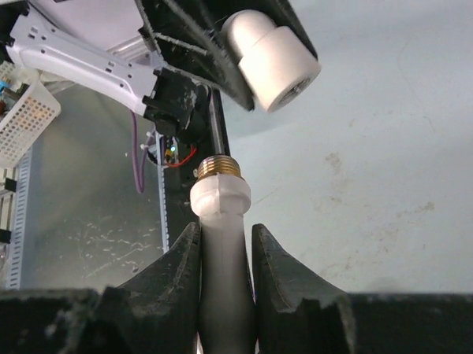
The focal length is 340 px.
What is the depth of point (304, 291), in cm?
7.6
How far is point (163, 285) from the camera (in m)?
0.083
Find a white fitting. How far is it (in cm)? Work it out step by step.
Position in the image: (279, 66)
Endpoints: (241, 71), (296, 36)
Apparent size = √((296 - 241)² + (71 - 36)²) = 65 px
Actual size ≈ 3.3 cm
Distance from the camera = focal length × actual size / apparent size = 340 × 3.3 / 65 = 17.3 cm
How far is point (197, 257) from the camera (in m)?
0.116
